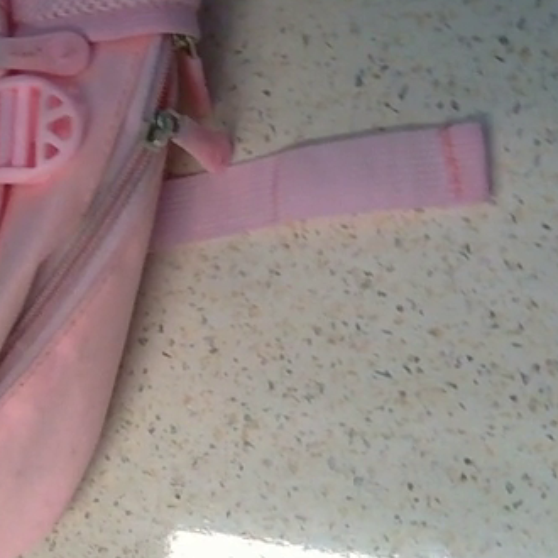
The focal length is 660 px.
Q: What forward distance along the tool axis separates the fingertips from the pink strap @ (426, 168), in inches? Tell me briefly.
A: Close to 5.4 inches.
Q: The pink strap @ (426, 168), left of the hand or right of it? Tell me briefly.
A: The pink strap @ (426, 168)? right.
